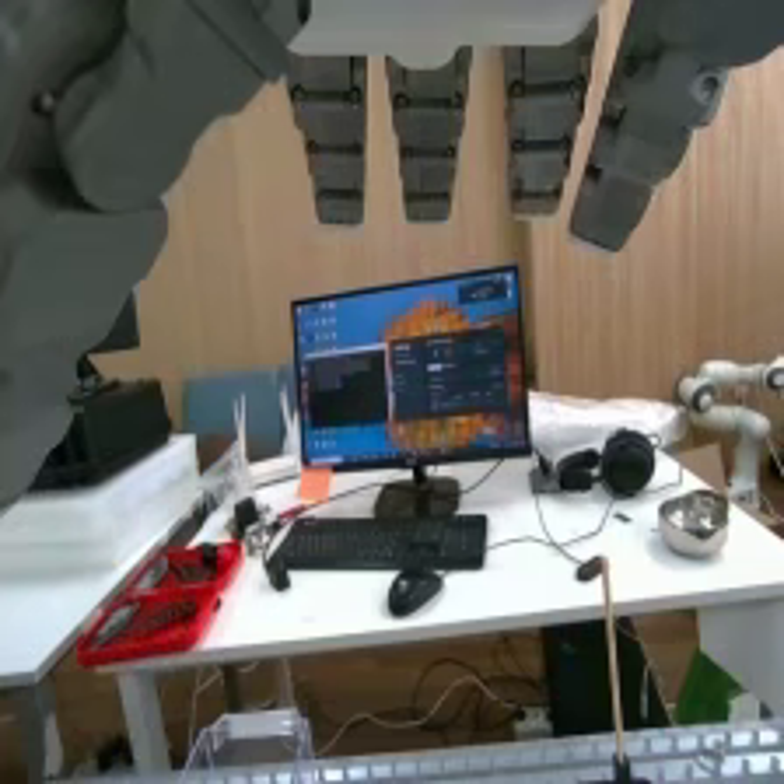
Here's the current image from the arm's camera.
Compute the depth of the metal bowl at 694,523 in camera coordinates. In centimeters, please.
It's about 83.2 cm away.
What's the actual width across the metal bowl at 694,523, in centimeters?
Looks like 11.0 cm.
